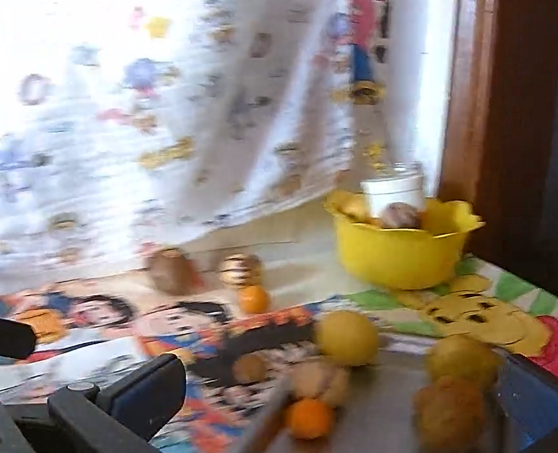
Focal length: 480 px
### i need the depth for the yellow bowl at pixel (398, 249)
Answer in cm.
57.4

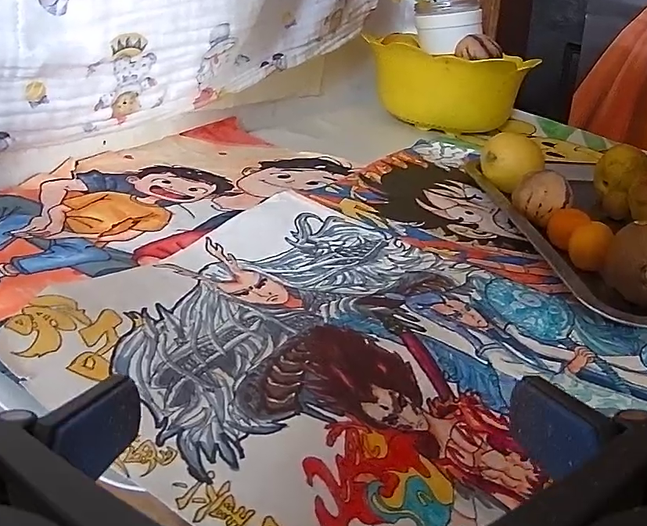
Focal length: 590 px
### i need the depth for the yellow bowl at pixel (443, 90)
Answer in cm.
61.8

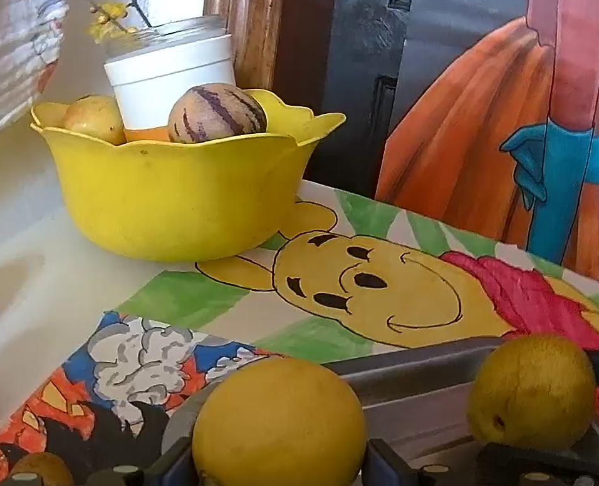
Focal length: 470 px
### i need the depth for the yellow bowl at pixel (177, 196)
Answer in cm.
25.6

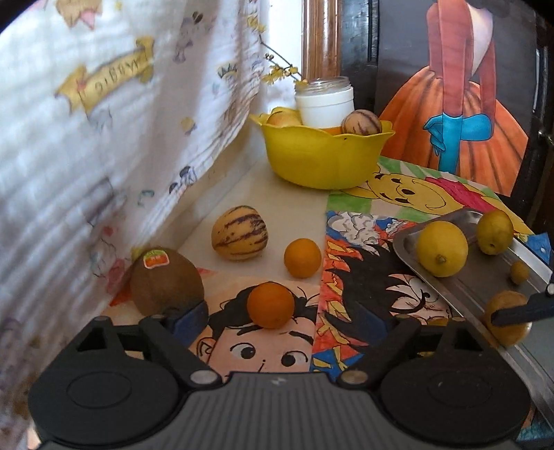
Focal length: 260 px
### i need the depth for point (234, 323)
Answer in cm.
18.2

